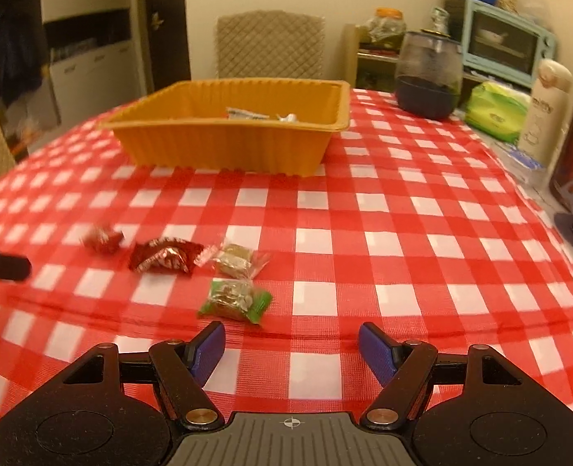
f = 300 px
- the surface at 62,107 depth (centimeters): 175.5
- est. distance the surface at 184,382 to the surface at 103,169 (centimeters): 37.0
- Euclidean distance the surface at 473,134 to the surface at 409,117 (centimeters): 12.0
